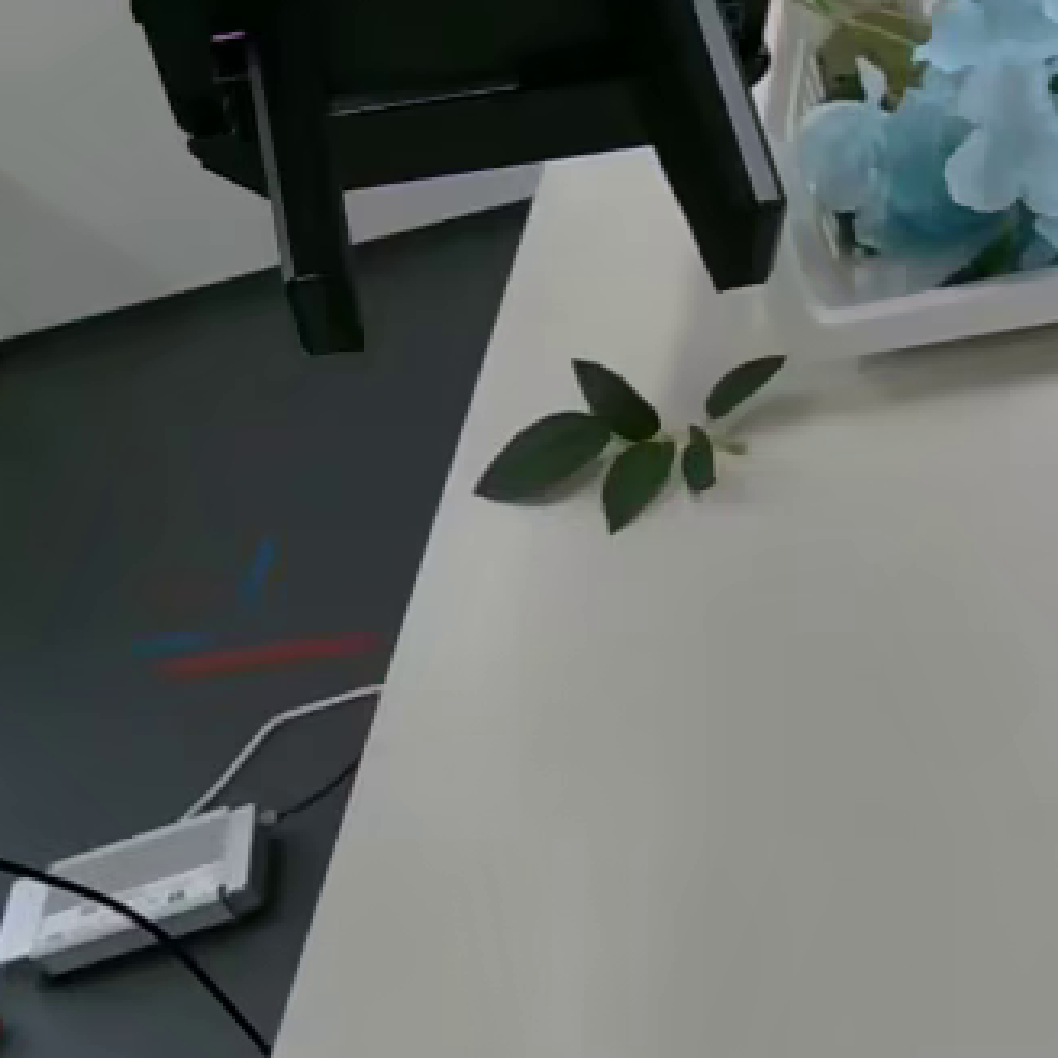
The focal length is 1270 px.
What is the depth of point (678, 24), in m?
0.22
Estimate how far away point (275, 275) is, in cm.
270.9
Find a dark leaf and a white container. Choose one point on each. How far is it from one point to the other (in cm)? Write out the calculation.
Dark leaf: pixel (556, 449), depth ~ 62.4 cm
White container: pixel (814, 291), depth ~ 57.1 cm
Offset in the image plane ~ 13.3 cm
Depth offset = 62.4 - 57.1 = 5.3 cm
Distance = sqrt(offset in the image plane**2 + depth offset**2) = sqrt(13.3**2 + 5.3**2) = 14.3 cm
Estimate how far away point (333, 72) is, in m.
0.23
